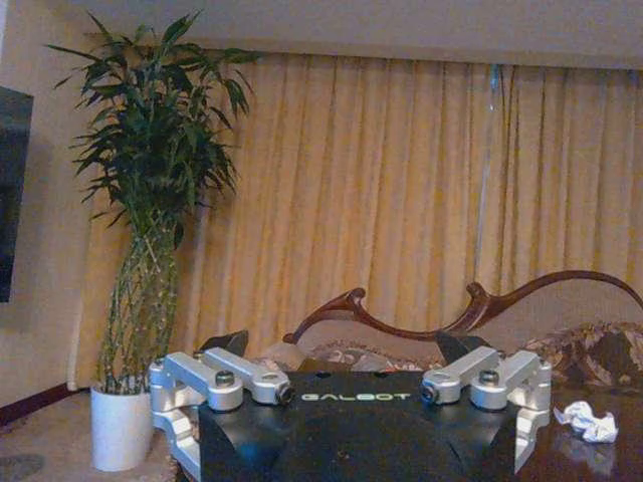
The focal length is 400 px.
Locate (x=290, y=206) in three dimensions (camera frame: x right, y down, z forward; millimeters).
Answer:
(-202, -252, 2503)

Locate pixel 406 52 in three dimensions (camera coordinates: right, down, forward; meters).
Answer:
(0.504, -1.168, 2.369)

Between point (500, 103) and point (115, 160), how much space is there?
2.217m

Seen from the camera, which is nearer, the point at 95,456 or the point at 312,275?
the point at 95,456

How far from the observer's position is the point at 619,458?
17.79 inches

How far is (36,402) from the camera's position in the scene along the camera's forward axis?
2259 mm

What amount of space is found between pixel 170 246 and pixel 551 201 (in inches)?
86.88

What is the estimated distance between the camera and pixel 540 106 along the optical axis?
2.437 metres

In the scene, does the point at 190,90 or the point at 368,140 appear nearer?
the point at 190,90

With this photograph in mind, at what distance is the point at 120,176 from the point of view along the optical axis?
1786 millimetres

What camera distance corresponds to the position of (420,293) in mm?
2416

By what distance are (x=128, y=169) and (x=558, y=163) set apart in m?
2.413

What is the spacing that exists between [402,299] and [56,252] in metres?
2.090

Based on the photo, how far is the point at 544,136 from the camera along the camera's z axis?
242.2 centimetres

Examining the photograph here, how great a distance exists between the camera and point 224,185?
8.313 feet

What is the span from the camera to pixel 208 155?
1.891 meters

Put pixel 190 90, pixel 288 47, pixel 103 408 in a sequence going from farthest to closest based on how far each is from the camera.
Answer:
pixel 288 47 → pixel 190 90 → pixel 103 408

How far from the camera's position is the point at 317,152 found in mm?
2508

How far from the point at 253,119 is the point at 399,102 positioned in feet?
3.076

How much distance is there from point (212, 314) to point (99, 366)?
2.529 ft

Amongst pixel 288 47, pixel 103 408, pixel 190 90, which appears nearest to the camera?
pixel 103 408

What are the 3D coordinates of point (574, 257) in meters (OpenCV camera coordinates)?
(1.517, 0.069, 2.366)

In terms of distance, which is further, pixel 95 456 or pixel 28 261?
pixel 28 261
